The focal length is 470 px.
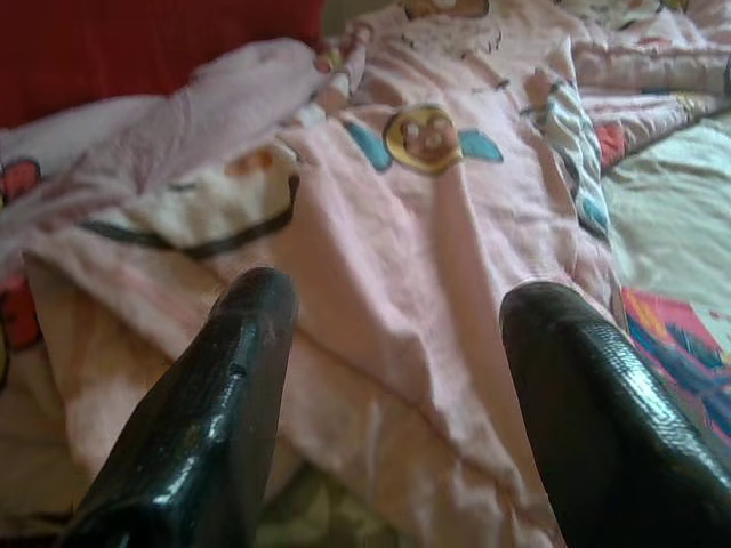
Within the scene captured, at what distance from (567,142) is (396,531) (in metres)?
0.35

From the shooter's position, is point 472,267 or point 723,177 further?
point 723,177

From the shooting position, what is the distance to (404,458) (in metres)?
0.24

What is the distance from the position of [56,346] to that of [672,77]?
28.69 inches

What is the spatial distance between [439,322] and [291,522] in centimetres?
14.7

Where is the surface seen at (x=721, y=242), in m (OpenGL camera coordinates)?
(0.319, 0.028, -0.409)

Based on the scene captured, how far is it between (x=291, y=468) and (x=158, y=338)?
0.10 meters

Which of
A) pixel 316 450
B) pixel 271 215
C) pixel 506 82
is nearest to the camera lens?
pixel 316 450

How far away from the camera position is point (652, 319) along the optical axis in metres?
0.32

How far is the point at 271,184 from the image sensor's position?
28.0 centimetres

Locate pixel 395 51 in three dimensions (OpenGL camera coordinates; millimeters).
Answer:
(41, 314, -648)

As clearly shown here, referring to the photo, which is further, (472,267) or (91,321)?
(472,267)

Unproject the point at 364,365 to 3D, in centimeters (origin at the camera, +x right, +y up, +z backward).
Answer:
(-0.1, -5.0, -25.0)

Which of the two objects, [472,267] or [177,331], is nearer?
[177,331]

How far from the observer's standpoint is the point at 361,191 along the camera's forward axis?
0.30 meters

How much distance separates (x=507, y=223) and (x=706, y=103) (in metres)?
0.47

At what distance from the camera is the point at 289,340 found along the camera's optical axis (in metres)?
0.10

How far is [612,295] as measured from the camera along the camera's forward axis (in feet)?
1.10

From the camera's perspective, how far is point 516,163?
1.260ft

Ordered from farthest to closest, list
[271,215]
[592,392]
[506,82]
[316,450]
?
1. [506,82]
2. [271,215]
3. [316,450]
4. [592,392]

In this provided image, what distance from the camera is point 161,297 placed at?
252mm

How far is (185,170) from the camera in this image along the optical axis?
35.4cm

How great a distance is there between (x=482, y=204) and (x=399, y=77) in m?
0.30
